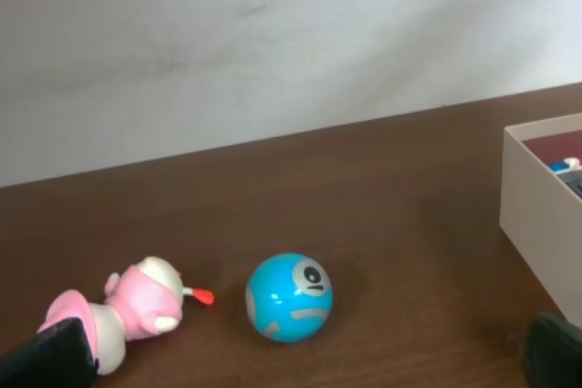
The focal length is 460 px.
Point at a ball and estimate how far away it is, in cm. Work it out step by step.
Location: (289, 297)
Edge pixels: (289, 253), (289, 342)
Apparent span = 342 - 253 = 89 px
Real span ≈ 5.7 cm
Depth = focal length · real span / apparent span = 460 · 5.7 / 89 = 29.5 cm
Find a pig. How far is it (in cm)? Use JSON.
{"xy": [123, 314], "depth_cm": 32.0}
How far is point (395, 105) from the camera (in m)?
0.62
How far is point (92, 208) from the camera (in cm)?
54.6
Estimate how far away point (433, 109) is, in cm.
62.3
